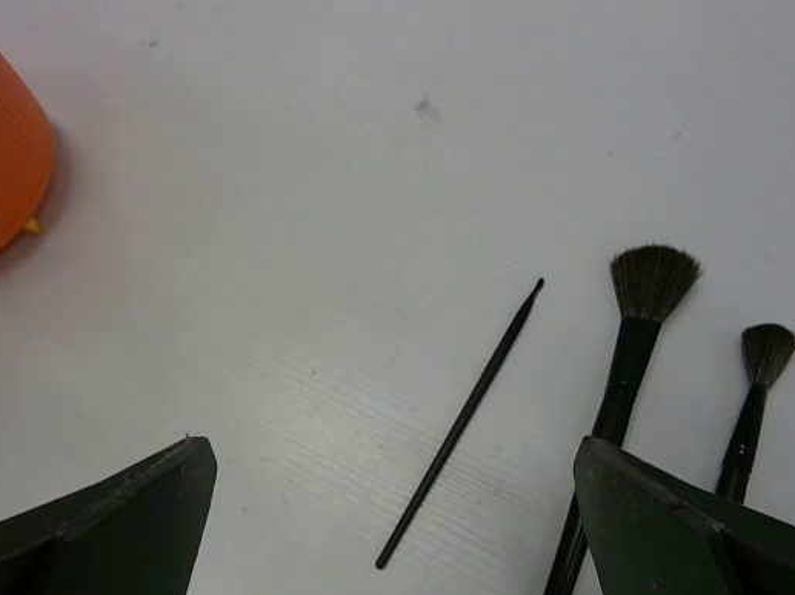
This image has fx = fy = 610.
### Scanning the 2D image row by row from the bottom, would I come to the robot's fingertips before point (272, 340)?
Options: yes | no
yes

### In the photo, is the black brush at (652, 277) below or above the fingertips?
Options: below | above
above

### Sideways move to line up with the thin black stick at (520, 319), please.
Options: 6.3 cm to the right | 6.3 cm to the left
6.3 cm to the right

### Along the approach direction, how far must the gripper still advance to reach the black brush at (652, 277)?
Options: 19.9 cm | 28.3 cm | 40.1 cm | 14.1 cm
14.1 cm

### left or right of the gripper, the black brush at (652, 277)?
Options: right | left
right

